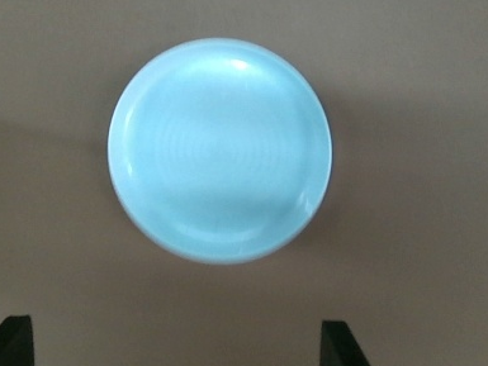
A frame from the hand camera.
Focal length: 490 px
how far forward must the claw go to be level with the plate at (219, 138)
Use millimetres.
256 millimetres
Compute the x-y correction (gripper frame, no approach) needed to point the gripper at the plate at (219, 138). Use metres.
right 0.018 metres, up 0.043 metres
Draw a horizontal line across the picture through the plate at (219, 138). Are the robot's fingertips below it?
yes
